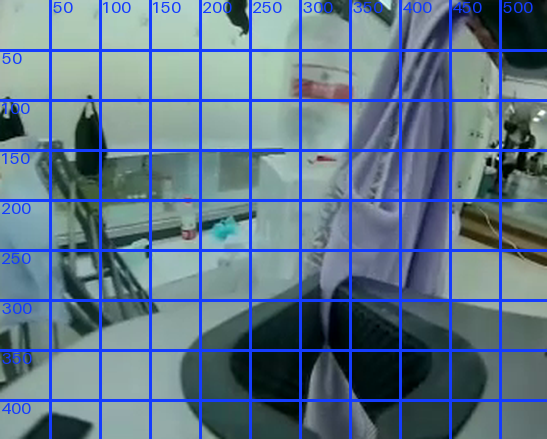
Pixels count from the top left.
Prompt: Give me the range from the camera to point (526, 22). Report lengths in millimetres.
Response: Approximately 78 millimetres.

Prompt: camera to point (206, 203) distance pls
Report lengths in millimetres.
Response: Approximately 1311 millimetres.

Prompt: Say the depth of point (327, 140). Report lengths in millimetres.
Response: Approximately 692 millimetres.

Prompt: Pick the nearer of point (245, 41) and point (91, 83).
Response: Point (91, 83).

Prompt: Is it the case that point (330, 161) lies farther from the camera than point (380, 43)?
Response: No.

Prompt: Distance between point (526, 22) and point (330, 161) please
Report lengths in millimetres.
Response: Approximately 659 millimetres.

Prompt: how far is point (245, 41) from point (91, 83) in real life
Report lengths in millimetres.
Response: Approximately 698 millimetres.

